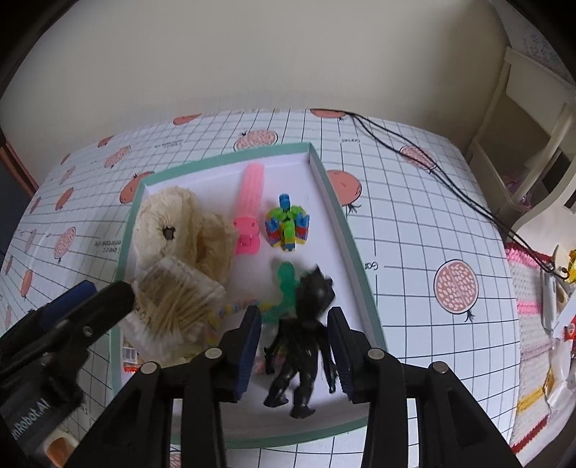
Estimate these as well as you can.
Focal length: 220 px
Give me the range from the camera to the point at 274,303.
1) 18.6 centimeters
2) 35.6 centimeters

1)

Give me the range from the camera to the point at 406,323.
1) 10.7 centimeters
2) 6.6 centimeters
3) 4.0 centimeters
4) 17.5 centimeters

4)

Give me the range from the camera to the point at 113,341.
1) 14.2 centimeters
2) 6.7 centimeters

1)

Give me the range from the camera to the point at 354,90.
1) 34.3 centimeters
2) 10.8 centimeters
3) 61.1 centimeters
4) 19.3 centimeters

1)

